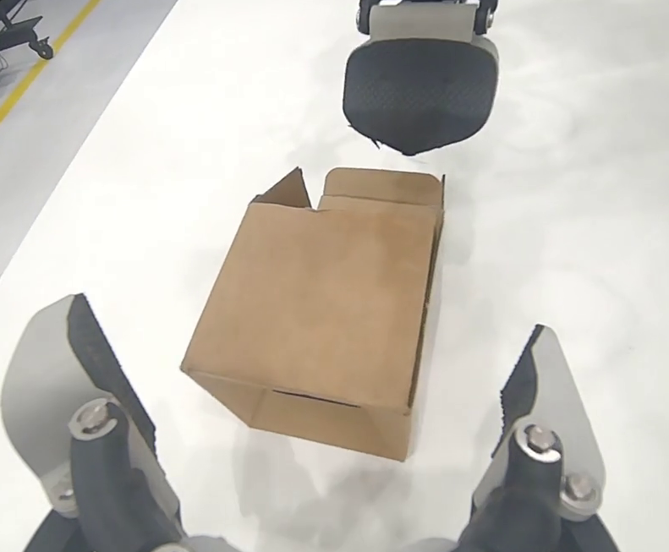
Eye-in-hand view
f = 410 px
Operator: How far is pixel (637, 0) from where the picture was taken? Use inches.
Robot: 15.3 in.
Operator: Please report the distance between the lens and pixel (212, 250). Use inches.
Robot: Its depth is about 10.8 in.
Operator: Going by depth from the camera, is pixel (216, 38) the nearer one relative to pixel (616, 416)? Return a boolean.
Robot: False
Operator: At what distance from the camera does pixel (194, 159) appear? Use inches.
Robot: Approximately 13.1 in.
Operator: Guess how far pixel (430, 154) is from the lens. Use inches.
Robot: Roughly 11.8 in.
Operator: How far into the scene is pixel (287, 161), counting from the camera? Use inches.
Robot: Roughly 12.4 in from the viewpoint.
